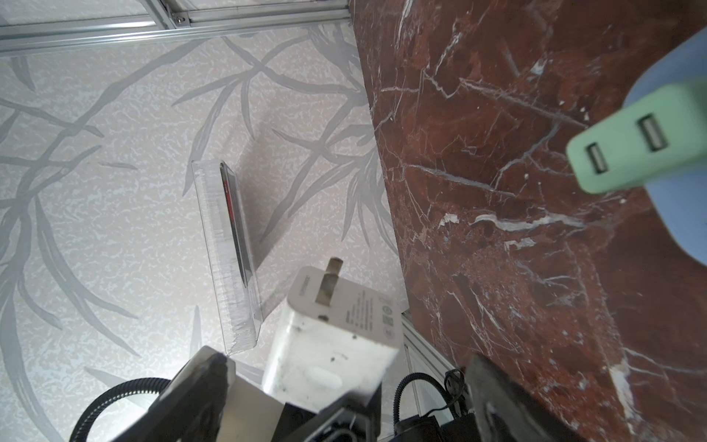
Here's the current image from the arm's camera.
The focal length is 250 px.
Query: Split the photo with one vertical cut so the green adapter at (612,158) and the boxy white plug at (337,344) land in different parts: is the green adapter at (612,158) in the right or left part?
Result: right
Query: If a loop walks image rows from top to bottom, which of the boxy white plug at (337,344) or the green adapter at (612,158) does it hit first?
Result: the green adapter
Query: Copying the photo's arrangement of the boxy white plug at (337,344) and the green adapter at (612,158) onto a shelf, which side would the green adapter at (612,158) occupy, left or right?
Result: right
